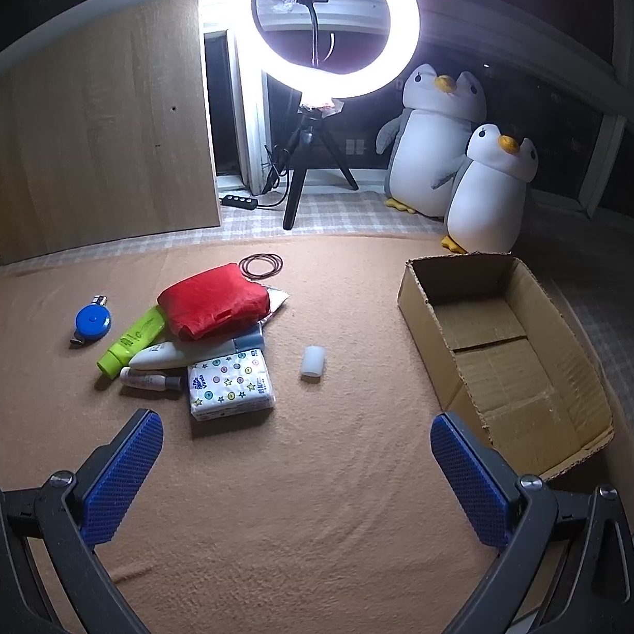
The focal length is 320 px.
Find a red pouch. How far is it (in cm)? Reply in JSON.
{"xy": [217, 300], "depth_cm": 30.6}
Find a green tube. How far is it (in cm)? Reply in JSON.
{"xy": [151, 323], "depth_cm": 34.9}
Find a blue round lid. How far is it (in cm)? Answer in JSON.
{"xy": [93, 319], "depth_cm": 34.9}
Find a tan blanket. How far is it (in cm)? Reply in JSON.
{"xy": [315, 513], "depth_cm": 22.7}
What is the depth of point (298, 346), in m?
0.337
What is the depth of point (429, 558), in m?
0.191
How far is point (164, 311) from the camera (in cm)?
34.4
